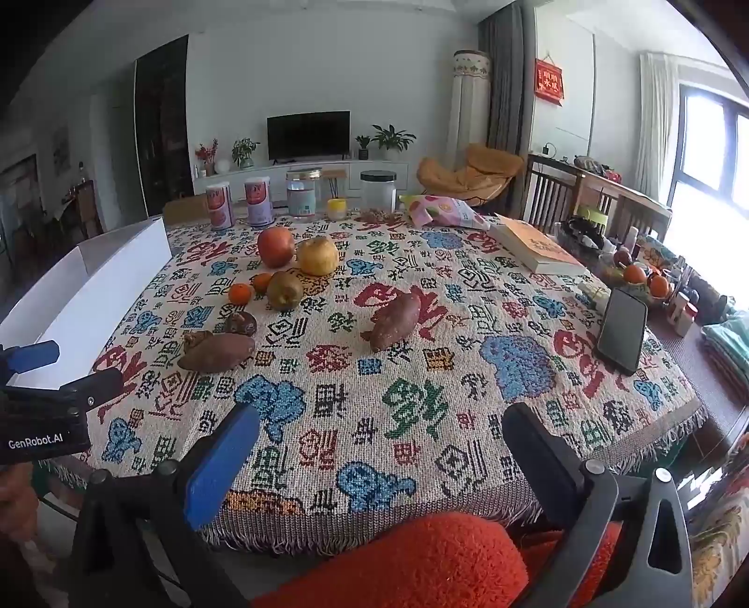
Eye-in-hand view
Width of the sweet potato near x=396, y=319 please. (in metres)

Roughly 0.042 metres

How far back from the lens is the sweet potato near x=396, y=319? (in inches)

Roughly 12.2 inches

